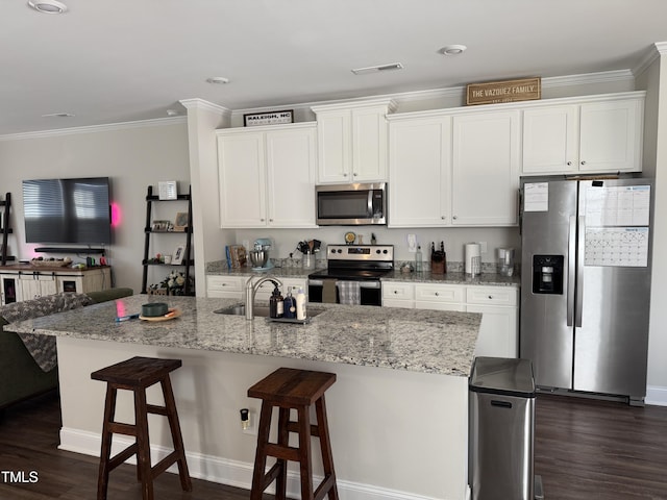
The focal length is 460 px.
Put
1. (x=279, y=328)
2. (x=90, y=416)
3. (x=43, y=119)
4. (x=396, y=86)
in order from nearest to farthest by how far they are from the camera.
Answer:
(x=279, y=328) → (x=90, y=416) → (x=396, y=86) → (x=43, y=119)

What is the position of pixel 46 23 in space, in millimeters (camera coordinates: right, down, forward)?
(-1683, -1329, 2719)

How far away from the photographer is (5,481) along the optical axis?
8.67 feet

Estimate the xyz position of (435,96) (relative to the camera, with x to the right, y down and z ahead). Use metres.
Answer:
(0.96, -1.46, 4.39)

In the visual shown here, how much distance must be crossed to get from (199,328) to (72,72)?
258cm

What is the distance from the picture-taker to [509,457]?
85.7 inches

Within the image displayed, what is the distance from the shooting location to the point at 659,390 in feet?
11.5

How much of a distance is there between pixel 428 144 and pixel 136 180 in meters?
3.67

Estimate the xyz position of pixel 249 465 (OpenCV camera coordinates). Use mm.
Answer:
(-457, 1172, 2525)

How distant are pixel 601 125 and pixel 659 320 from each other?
5.13 ft

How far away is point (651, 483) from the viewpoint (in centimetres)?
250

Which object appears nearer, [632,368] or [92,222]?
[632,368]

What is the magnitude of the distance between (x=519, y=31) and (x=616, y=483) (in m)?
2.74

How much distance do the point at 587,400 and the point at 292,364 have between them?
2561mm

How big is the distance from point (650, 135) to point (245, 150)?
3564mm

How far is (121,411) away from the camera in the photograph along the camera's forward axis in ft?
9.24

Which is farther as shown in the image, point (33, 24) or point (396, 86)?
point (396, 86)

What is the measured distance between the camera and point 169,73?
12.2ft

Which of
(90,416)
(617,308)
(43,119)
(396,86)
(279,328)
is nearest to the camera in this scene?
(279,328)

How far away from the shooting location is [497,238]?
4.37 m

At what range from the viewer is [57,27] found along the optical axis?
278 cm

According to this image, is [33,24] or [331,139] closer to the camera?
[33,24]

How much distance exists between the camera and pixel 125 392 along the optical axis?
110 inches
